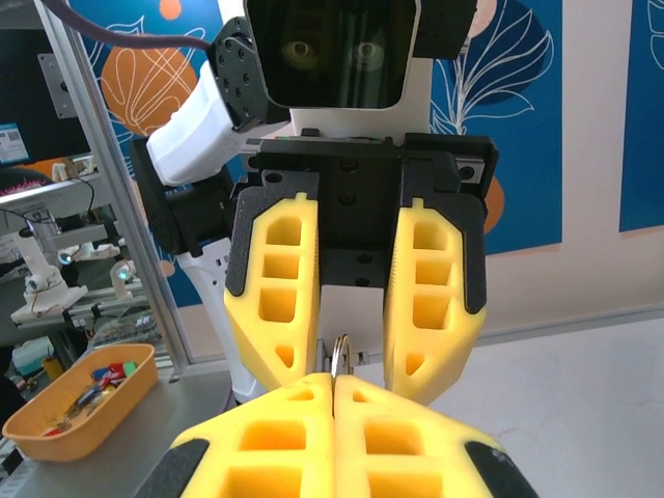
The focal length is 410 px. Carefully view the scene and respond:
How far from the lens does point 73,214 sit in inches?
33.93

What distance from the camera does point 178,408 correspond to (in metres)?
0.723

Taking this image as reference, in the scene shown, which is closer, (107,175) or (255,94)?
(255,94)

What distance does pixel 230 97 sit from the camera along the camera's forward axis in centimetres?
26.9

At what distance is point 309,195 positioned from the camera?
0.454 feet

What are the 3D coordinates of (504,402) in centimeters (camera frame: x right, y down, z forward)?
(26.0, 22.8, 60.3)

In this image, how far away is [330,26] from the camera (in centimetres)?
10.5

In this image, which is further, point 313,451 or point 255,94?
point 255,94

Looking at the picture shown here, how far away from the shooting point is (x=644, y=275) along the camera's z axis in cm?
80.6

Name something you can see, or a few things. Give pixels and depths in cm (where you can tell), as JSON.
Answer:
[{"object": "orange tray", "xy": [61, 436], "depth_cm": 61.8}, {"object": "keyring", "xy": [339, 353]}]

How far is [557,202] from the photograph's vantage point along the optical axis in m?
0.749

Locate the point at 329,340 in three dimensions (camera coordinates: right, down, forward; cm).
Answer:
(-0.1, 19.1, 85.1)

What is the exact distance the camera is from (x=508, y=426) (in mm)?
560

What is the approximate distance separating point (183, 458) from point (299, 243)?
0.084 m

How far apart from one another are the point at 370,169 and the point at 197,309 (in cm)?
74.6

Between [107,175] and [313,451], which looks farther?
[107,175]

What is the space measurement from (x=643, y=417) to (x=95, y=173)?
3.381ft

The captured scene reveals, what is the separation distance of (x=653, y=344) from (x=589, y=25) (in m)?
0.526
